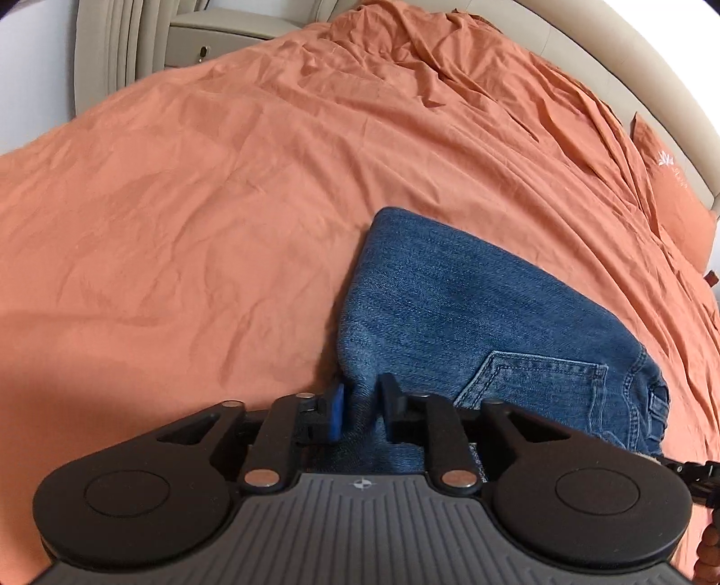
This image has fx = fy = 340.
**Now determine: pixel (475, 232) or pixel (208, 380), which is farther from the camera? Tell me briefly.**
Looks like pixel (475, 232).

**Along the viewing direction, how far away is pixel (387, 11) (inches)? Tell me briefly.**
It's roughly 23.0 inches from the lens.

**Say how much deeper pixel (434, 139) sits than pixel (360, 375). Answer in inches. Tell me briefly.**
I'd say 6.8 inches.

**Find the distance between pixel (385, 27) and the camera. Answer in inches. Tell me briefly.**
Roughly 23.1 inches.

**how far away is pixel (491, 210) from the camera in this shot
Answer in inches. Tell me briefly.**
Looks like 11.1 inches.

